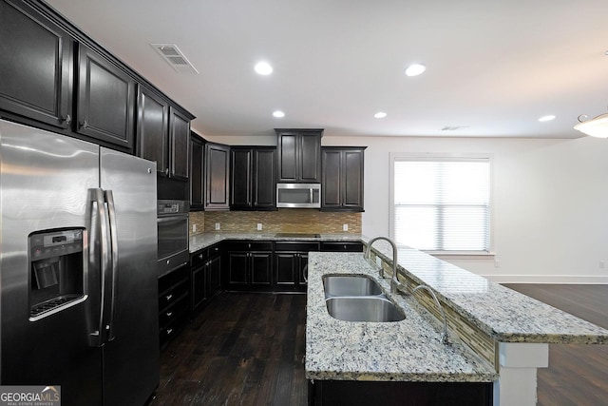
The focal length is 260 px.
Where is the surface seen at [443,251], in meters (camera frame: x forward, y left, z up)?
(4.77, -2.60, -0.90)

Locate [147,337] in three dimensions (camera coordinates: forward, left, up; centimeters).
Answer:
(174, 106, -91)

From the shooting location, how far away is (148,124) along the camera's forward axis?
2219 millimetres

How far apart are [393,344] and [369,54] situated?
209 cm

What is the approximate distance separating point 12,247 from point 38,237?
10 centimetres

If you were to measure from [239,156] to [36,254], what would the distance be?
11.5ft

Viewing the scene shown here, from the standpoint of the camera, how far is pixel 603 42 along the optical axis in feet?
6.30

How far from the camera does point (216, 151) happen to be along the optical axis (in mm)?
4203

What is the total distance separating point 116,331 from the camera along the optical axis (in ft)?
4.80

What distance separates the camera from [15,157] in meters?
0.98

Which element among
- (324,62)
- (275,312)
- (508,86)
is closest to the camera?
(324,62)

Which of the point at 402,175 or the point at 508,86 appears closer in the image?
the point at 508,86

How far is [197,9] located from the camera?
160 centimetres

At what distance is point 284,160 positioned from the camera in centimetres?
429

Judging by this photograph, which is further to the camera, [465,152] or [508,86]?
[465,152]

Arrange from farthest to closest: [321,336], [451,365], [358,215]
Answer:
1. [358,215]
2. [321,336]
3. [451,365]

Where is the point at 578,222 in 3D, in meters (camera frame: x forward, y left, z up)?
(4.80, -5.14, -0.37)

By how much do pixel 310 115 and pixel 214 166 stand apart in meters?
1.77

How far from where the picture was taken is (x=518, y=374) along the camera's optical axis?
2.81ft

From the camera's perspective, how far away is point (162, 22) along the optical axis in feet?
5.67

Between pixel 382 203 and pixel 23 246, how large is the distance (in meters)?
4.60

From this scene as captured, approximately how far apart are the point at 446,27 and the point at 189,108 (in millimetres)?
3008
